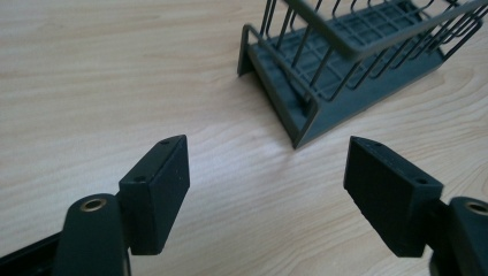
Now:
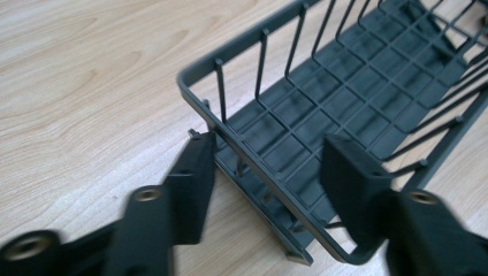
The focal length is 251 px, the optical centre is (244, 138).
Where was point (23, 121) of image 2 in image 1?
[183, 64]
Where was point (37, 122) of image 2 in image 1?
[193, 67]
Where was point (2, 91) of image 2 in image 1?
[168, 39]
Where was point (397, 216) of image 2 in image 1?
on the gripper
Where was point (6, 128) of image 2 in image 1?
[169, 65]
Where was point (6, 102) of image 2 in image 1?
[170, 47]
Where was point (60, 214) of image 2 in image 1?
[208, 138]
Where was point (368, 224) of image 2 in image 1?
on the gripper
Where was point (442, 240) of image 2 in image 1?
on the gripper
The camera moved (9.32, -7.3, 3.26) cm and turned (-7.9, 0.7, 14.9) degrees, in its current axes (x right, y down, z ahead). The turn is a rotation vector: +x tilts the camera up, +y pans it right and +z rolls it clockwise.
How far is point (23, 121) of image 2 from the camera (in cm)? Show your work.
Match in image 1: (183, 64)
Lens distortion: small
Corrected for the turn = (183, 64) rotated by (7.9, -0.7, -14.9) degrees = (154, 45)
Disparity in x = 154 − 23 = 131 px
Pixels from centre = 154 − 244 = -90 px
Depth = (focal length × move right − pixels from centre × move ahead) / disparity = (251 × 9.32 − (-90) × 3.26) / 131 = (2339.32 − (-293.4)) / 131 = 2632.72 / 131 = 20.1 cm
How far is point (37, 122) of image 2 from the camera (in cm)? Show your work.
Match in image 1: (193, 67)
Lens distortion: small
Corrected for the turn = (193, 67) rotated by (7.9, -0.7, -14.9) degrees = (165, 45)
Disparity in x = 165 − 37 = 128 px
Pixels from centre = 165 − 244 = -79 px
Depth = (focal length × move right − pixels from centre × move ahead) / disparity = (251 × 9.32 − (-79) × 3.26) / 128 = (2339.32 − (-257.54)) / 128 = 2596.86 / 128 = 20.3 cm
